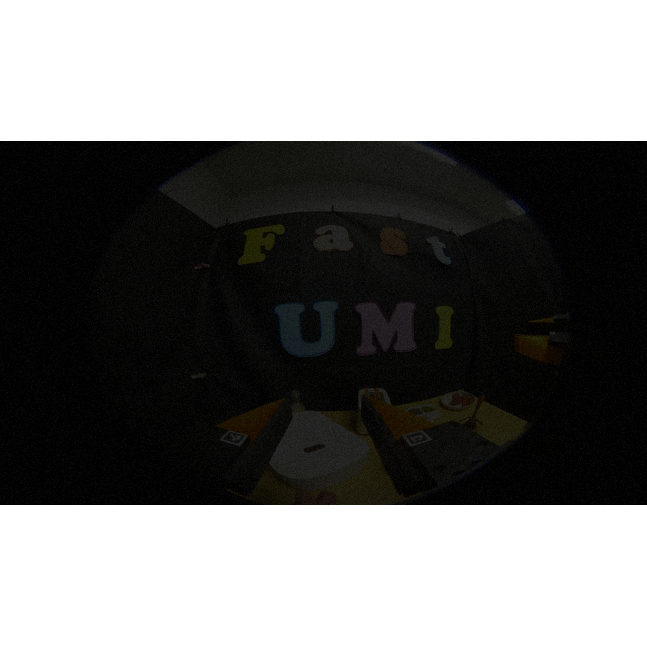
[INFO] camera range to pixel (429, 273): 31.4 in
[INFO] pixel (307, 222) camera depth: 33.3 in
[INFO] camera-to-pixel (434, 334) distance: 30.7 in
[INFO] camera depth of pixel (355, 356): 31.7 in
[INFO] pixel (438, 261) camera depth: 31.1 in
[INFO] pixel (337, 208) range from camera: 33.7 in
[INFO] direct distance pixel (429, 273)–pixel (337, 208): 31.4 in
